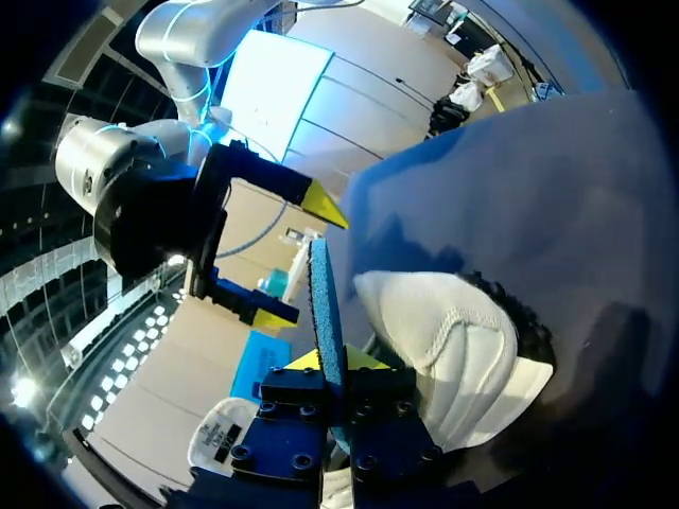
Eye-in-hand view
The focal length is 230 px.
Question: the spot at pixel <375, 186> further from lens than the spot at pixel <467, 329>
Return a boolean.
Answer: true

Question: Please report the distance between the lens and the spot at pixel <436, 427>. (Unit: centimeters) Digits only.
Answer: 7.1

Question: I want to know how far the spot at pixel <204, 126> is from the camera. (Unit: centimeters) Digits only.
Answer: 42.0

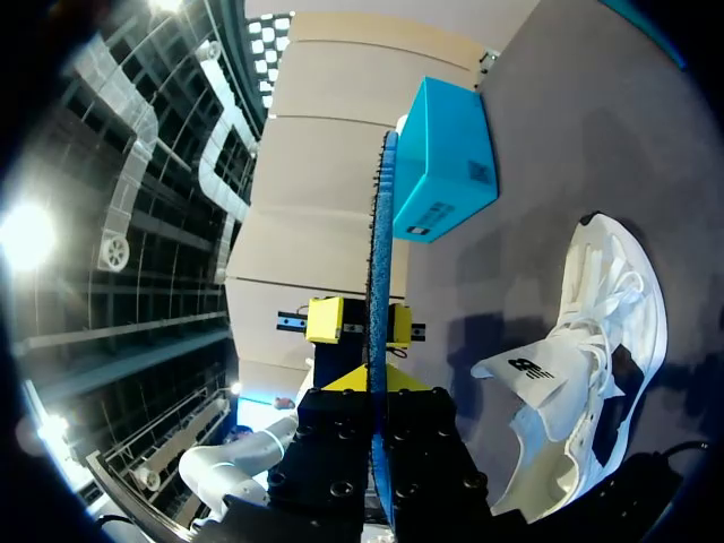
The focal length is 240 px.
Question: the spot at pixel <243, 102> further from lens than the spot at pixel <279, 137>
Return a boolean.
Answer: true

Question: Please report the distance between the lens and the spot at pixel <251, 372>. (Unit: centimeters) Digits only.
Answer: 175.9

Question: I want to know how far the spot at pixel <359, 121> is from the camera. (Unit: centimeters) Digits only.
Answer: 164.5

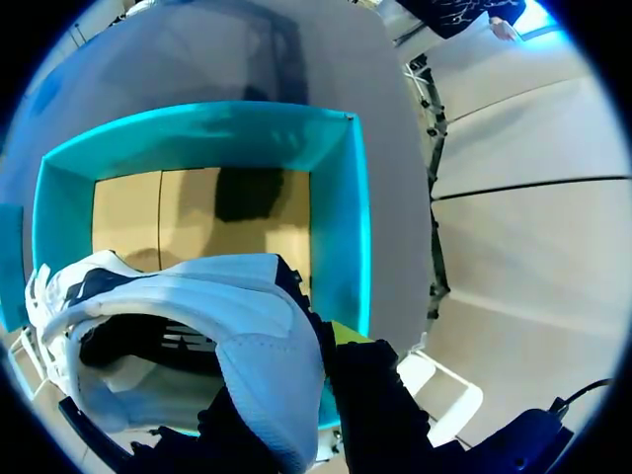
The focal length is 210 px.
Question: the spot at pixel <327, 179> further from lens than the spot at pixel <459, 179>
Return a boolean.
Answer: false

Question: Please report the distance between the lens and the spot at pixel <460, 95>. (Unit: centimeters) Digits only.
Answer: 105.2

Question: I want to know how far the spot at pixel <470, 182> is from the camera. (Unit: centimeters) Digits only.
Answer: 89.8

